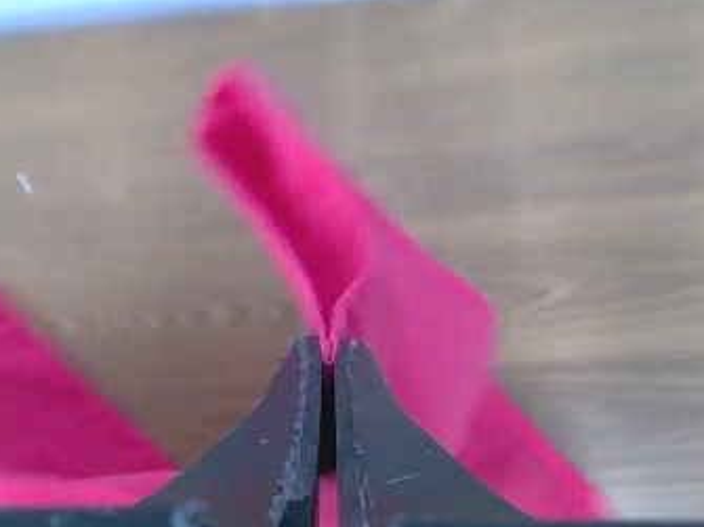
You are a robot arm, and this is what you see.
I want to know how far the surface at x=635, y=376 is from the camera. Give it in cm. -> About 41.9 cm.
Determine whether the surface at x=209, y=462 or the surface at x=148, y=236 is closer to the camera. -> The surface at x=209, y=462.
Roughly how far is the surface at x=148, y=236 from the surface at x=635, y=376 in the actual scene, in cm? -> About 27.9 cm.
If you measured from the camera, would the surface at x=158, y=208 or the surface at x=303, y=498 be closer? -> The surface at x=303, y=498.
Can you tell how far the surface at x=534, y=244 is from the camera, in cm? -> About 44.1 cm.
Please report the distance between the lens and the surface at x=675, y=326. Give it in cm. -> About 42.3 cm.
distance from the surface at x=158, y=208 to the surface at x=303, y=498, in cm? -> About 41.2 cm.
